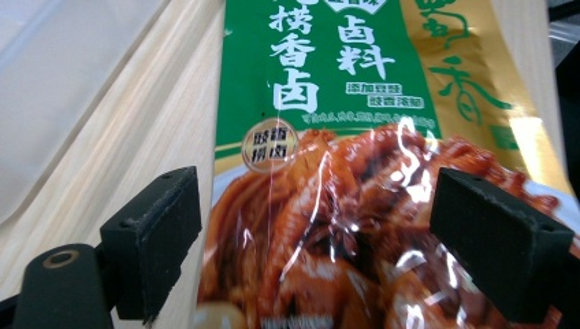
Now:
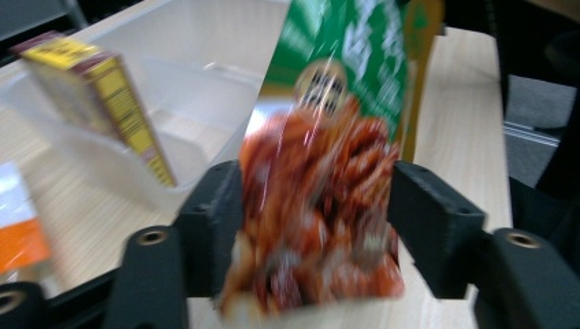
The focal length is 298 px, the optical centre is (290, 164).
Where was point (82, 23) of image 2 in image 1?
out of view
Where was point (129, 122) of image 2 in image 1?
out of view
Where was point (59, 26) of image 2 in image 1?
out of view
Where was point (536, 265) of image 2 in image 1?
on the gripper
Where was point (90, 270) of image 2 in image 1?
out of view
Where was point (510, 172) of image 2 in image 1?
hidden
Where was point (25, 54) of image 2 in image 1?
out of view
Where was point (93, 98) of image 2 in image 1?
out of view
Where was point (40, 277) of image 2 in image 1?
out of view
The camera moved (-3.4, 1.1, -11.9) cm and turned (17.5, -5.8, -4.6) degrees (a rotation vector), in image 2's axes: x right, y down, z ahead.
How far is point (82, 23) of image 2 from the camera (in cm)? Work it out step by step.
In image 1: out of view, so can't triangulate
Estimated depth ≈ 167.3 cm
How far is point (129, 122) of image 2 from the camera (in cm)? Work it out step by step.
In image 1: out of view, so can't triangulate
Estimated depth ≈ 18.5 cm
